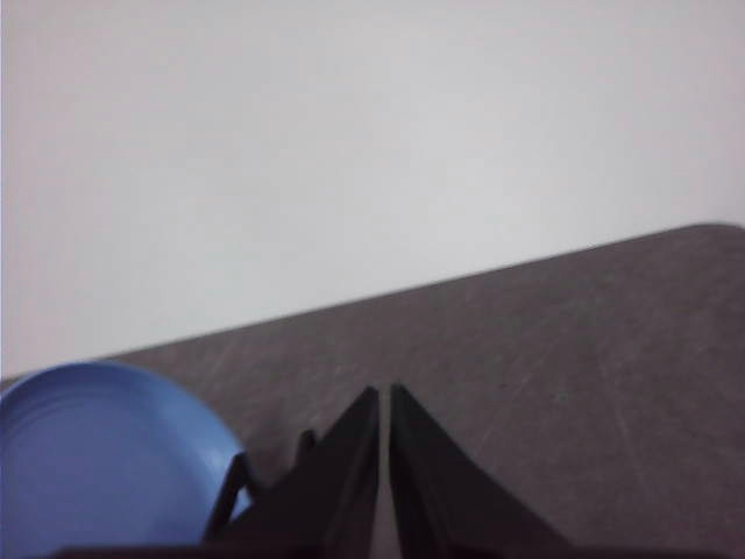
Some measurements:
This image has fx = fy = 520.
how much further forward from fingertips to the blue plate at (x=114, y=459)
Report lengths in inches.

About 7.5 in, forward only.

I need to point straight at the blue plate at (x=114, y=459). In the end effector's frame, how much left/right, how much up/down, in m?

It's 0.185 m to the left and 0.177 m down.

